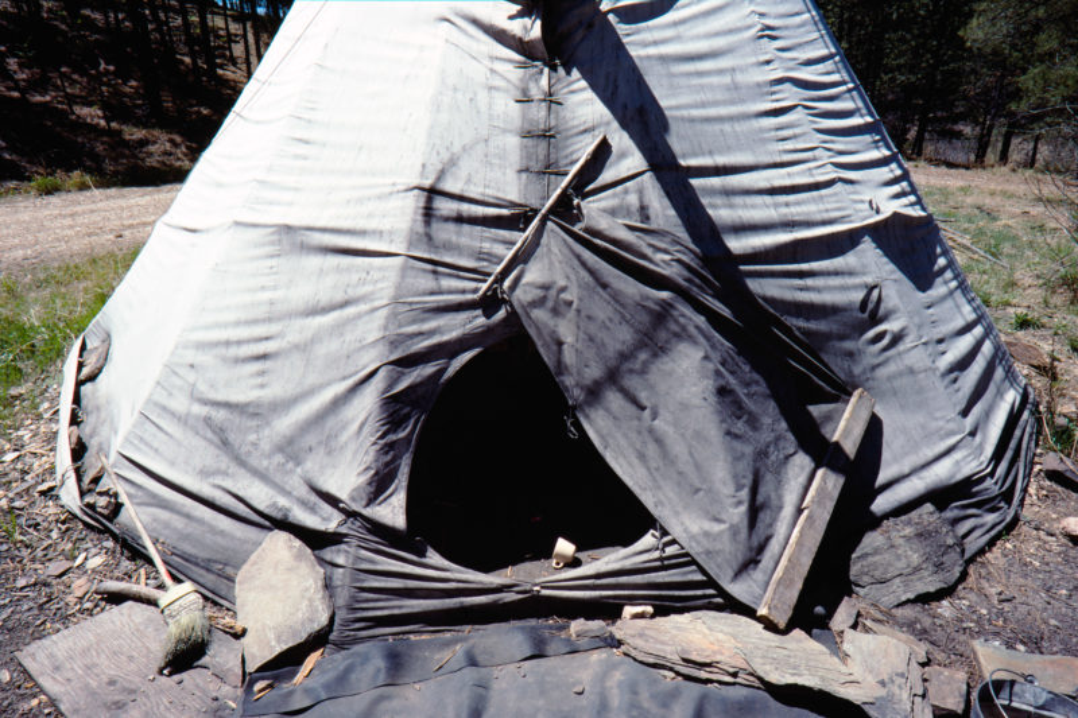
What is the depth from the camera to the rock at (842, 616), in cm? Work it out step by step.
Opposite edges: (855, 598), (835, 633)
True size across the line of sight ≈ 18.9 cm
Apparent size = √((855 - 835)² + (633 - 598)²) = 40 px
Focal length ≈ 660 px
Distance from the camera = focal length × true size / apparent size = 660 × 18.9 / 40 = 311.8 cm
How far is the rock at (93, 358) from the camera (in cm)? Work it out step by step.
Opposite edges: (107, 338), (79, 384)
True size across the line of sight ≈ 34.5 cm
Apparent size = √((107 - 79)² + (384 - 338)²) = 54 px
Distance from the camera = focal length × true size / apparent size = 660 × 34.5 / 54 = 421.7 cm
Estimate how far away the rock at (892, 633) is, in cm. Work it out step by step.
Opposite edges: (860, 617), (929, 661)
True size across the line of sight ≈ 37.7 cm
Apparent size = √((929 - 860)² + (661 - 617)²) = 82 px
Distance from the camera = focal length × true size / apparent size = 660 × 37.7 / 82 = 303.4 cm
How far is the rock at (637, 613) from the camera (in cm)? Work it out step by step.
Opposite edges: (621, 613), (654, 611)
True size across the line of sight ≈ 15.6 cm
Apparent size = √((654 - 621)² + (613 - 611)²) = 33 px
Distance from the camera = focal length × true size / apparent size = 660 × 15.6 / 33 = 312.0 cm
